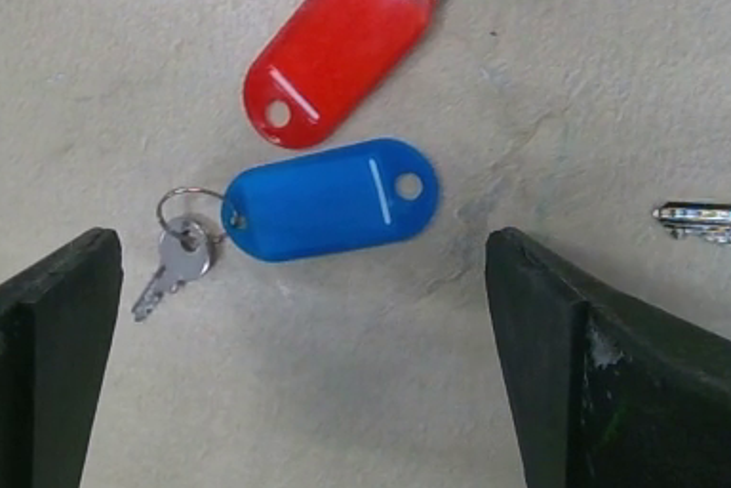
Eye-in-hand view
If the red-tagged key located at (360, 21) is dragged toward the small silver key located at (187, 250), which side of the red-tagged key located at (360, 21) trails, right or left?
right
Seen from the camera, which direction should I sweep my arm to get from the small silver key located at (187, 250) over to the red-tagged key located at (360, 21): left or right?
right
